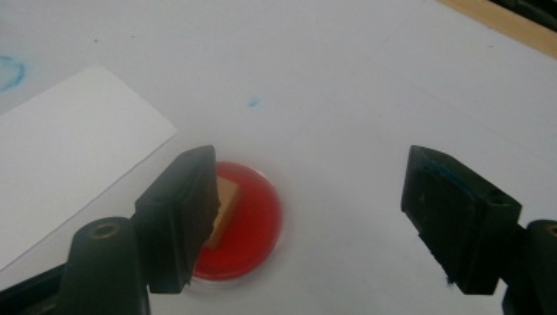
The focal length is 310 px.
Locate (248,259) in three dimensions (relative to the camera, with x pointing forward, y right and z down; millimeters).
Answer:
(182, -17, 60)

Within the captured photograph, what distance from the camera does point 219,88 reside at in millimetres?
265

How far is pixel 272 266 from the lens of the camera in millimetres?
196

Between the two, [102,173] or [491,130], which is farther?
[491,130]

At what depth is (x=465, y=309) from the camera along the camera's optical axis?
0.193 meters

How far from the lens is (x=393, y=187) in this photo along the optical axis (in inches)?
9.16

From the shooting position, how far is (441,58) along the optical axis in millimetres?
316

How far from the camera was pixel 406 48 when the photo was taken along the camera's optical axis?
31.8 cm

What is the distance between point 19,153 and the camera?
21.8 centimetres

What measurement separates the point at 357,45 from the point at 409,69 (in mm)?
56

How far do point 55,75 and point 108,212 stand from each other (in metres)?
0.135

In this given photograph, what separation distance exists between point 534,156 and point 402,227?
151 mm

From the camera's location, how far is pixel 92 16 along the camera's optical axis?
0.972 ft

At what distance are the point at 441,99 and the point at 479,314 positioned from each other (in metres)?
0.180

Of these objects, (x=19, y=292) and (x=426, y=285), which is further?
(x=426, y=285)

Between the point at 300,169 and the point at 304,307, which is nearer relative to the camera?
the point at 304,307

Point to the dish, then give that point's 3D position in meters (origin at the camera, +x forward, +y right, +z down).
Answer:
(251, 223), at (0.194, -0.017, 0.041)

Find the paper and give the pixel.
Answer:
(53, 180)

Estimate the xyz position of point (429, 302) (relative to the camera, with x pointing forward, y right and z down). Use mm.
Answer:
(193, 95, 91)
